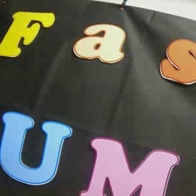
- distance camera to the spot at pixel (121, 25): 973 millimeters.
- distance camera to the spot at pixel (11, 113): 908 millimeters.
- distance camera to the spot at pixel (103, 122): 848 millimeters.
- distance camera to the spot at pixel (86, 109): 871 millimeters.
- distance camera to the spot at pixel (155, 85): 869 millimeters.
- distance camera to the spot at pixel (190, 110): 823 millimeters.
